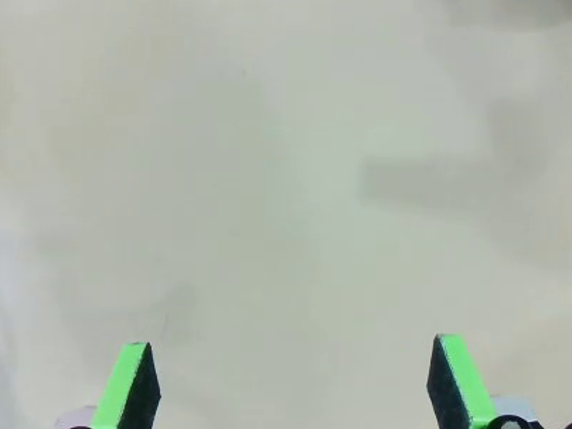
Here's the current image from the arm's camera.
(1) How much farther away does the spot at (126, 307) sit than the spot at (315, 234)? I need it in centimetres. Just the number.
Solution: 6.5
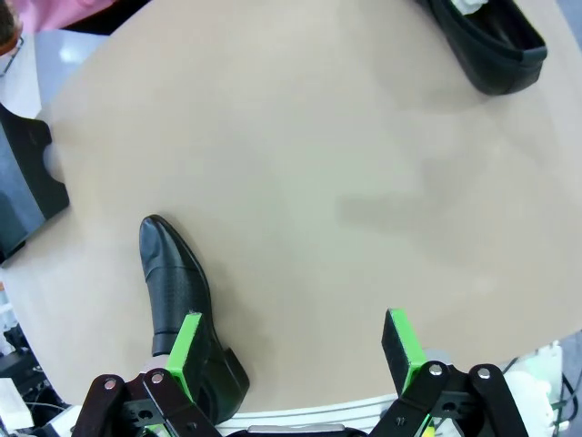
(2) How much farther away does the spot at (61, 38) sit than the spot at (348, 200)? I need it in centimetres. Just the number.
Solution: 114.4
